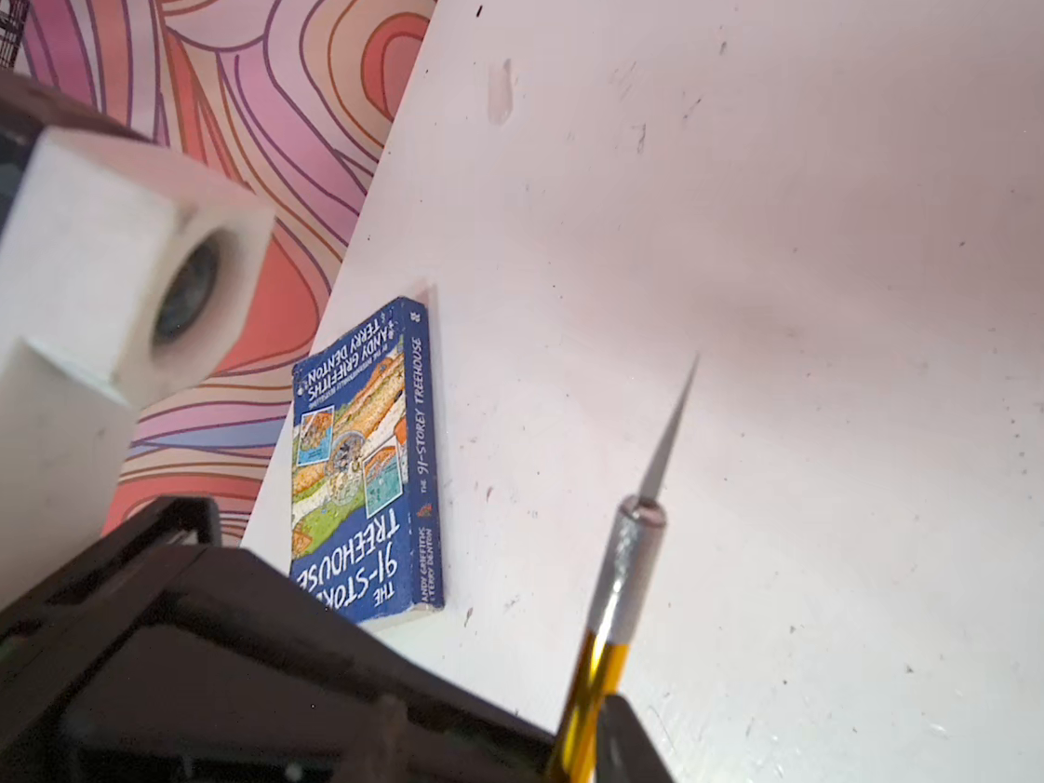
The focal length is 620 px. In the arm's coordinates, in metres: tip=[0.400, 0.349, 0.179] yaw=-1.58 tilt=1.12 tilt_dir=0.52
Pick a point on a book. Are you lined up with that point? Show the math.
Book: at (363, 416)
Where the gripper would land if it went straight down: (507, 732)
Offset right in the picture ≈ -0.287 m
Offset up in the picture ≈ 0.162 m
Picture right, in the arm's axes = (cos(yaw), sin(yaw)) = (cos(-1.58), sin(-1.58)) = (-0.009, -1.000)
Picture up, in the arm's axes = (-sin(yaw), cos(yaw)) = (1.000, -0.009)
Move = offset right * picture right + offset up * picture up = -0.287 * (-0.009, -1.000) + 0.162 * (1.000, -0.009) = (0.165, 0.286) m
New position = tip + move = (0.400, 0.349) + (0.165, 0.286) = (0.565, 0.635) m
Length of the move = sqrt(0.165^2 + 0.286^2) = 0.330 m
Lined up (within 0.02 m)? 0.330 >= 0.02, so no
